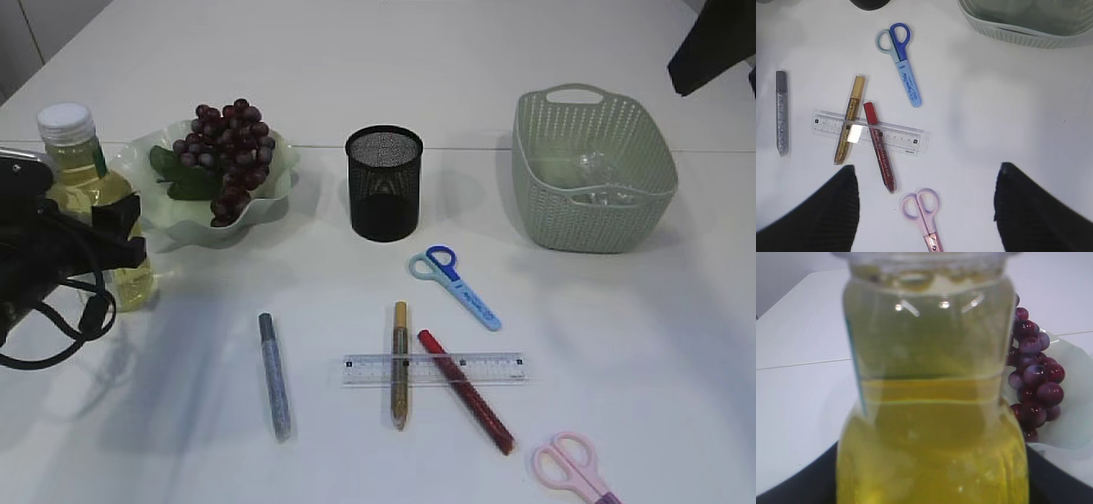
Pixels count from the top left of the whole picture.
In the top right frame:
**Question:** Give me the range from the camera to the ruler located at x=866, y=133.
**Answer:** ~42.1 centimeters

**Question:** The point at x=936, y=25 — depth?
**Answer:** ~40.6 centimeters

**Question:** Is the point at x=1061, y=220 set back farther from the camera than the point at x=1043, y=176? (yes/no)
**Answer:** no

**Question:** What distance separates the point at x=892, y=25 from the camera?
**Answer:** ~41.7 centimeters

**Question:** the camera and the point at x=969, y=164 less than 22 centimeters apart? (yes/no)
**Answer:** no

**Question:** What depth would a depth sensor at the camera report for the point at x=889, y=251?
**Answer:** ~41.3 centimeters

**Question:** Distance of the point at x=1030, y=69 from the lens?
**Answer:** ~37.3 centimeters

